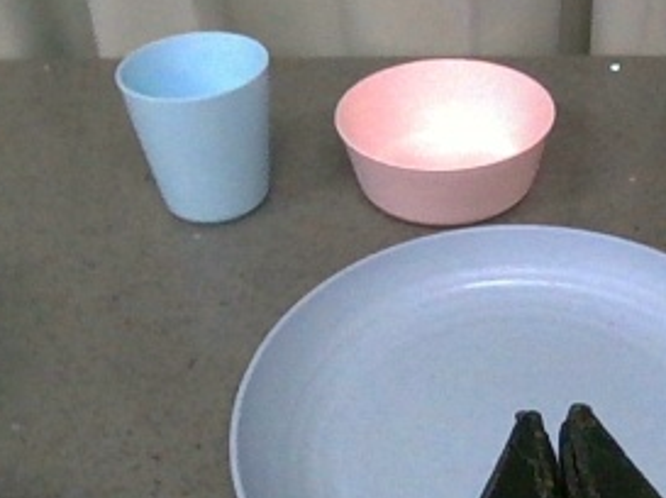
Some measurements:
1. Suppose two grippers wait at opposite side edges of the image. Which one, left or right, has the longer reach to the pale blue cup at column 198, row 125? Answer in JSON.
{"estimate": "right"}
2. Turned upside down by a half turn, would the image show the pale blue cup at column 198, row 125 in its right half? Answer in JSON.
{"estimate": "yes"}
